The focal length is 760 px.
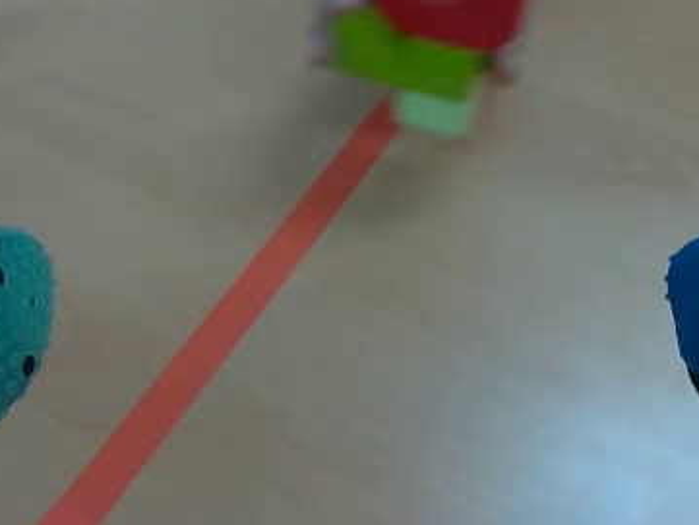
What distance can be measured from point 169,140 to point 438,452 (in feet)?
0.72

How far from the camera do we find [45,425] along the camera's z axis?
334 millimetres

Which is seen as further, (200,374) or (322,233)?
(322,233)

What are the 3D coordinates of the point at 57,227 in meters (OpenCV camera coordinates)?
(-0.143, -0.017, 0.388)

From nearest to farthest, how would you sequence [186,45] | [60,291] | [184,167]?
[60,291]
[184,167]
[186,45]

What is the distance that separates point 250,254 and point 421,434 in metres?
0.12

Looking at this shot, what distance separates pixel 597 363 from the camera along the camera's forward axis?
0.34 meters

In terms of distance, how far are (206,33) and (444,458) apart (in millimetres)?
289

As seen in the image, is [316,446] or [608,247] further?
[608,247]

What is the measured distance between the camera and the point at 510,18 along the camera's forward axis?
0.30 meters

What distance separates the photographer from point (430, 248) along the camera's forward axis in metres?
0.37

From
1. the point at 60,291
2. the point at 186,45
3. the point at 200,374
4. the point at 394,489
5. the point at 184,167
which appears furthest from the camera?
the point at 186,45

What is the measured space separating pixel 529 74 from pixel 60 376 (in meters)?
0.29

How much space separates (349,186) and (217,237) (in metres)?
0.07

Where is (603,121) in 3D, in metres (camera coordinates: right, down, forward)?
(0.143, -0.080, 0.412)

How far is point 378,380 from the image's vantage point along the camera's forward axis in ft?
1.10

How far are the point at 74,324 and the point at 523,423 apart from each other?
0.677 ft

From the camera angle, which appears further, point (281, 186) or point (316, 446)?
point (281, 186)

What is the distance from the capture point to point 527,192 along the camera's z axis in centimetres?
38.8

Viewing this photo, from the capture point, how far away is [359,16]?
0.32 meters

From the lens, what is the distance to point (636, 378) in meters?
0.33

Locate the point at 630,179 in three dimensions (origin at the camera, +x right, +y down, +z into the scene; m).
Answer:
(0.150, -0.044, 0.390)

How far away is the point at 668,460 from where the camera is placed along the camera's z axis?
1.019ft
